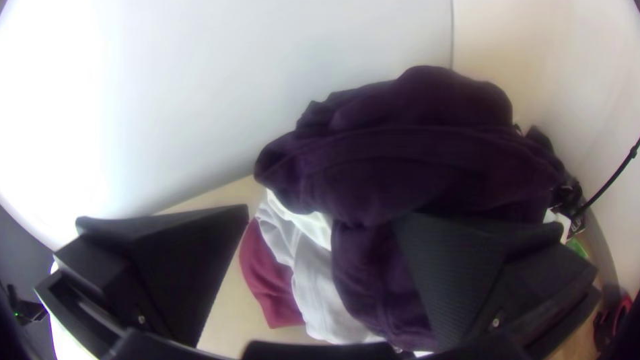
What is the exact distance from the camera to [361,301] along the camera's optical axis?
4.07 inches

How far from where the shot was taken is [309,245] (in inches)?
7.14

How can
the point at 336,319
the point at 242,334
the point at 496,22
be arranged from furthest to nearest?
the point at 496,22 > the point at 242,334 > the point at 336,319

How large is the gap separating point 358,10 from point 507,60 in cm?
36.9

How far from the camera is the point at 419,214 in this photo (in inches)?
3.20

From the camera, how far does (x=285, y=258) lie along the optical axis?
0.238 meters

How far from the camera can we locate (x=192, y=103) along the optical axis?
1.269 ft

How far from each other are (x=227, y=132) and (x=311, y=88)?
20.6 cm

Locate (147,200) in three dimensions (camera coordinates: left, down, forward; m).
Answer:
(0.518, 0.080, 0.555)

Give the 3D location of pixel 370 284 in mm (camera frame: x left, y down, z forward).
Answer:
(-24, 52, 102)

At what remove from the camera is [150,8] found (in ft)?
0.707

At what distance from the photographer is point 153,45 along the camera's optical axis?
269 mm

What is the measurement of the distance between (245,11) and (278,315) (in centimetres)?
44.9

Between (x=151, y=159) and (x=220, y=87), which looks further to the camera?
(x=151, y=159)

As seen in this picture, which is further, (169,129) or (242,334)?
(169,129)

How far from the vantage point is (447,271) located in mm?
65

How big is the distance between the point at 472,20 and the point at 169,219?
25.28 inches

